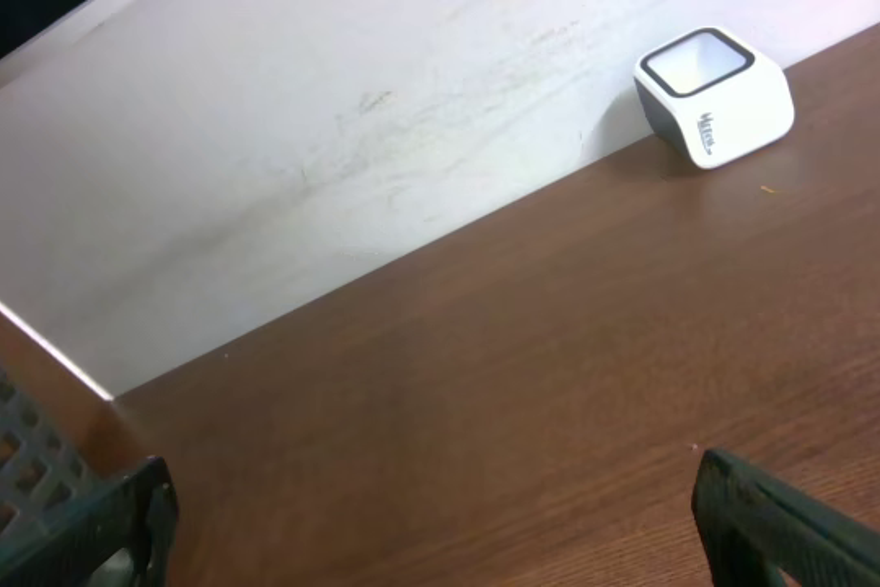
fingertips to the grey basket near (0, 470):
15.0 in
